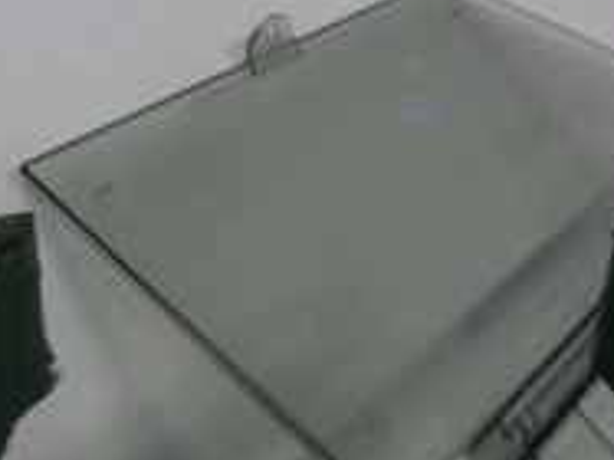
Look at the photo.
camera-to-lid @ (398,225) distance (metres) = 0.209
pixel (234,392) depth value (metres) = 0.166
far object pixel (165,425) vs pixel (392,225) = pixel (392,225)
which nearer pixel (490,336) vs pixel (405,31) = pixel (490,336)
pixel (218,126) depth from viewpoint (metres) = 0.205
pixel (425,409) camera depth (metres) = 0.180
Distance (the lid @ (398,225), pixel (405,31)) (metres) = 0.085
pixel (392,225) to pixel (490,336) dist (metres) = 0.041
